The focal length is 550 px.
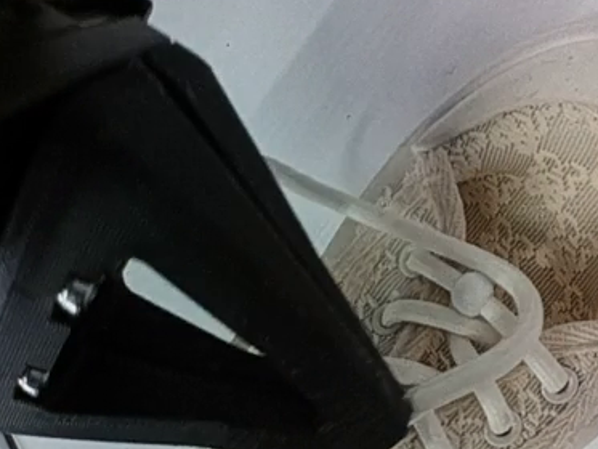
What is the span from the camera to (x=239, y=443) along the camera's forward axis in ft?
0.31

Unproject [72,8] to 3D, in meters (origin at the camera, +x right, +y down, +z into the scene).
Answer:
(-0.040, -0.040, 0.090)

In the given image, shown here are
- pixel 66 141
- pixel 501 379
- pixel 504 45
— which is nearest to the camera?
pixel 66 141

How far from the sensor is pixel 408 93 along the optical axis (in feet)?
0.62

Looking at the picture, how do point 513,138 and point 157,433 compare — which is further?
point 513,138

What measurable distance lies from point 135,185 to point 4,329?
31mm

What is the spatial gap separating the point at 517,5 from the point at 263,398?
0.492 ft

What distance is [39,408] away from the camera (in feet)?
0.27

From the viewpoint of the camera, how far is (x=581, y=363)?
0.11 meters

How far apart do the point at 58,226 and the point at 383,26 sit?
16.0 cm

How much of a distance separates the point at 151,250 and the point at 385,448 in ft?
0.20

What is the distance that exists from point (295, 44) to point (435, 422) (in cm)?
15.5

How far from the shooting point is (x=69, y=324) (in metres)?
0.07

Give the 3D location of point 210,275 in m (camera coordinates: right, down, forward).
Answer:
(-0.012, 0.007, 0.073)

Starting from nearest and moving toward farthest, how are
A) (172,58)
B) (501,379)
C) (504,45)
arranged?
1. (172,58)
2. (501,379)
3. (504,45)

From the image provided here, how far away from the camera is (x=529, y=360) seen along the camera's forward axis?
0.11m

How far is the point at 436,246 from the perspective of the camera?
0.12 m

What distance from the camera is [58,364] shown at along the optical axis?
0.09m

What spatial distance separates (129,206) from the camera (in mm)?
65

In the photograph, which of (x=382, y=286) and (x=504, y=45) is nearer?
(x=382, y=286)

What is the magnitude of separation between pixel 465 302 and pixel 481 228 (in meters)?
0.02

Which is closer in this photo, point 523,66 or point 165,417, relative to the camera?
point 165,417

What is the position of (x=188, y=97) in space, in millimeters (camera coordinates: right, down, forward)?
(-17, -20, 82)
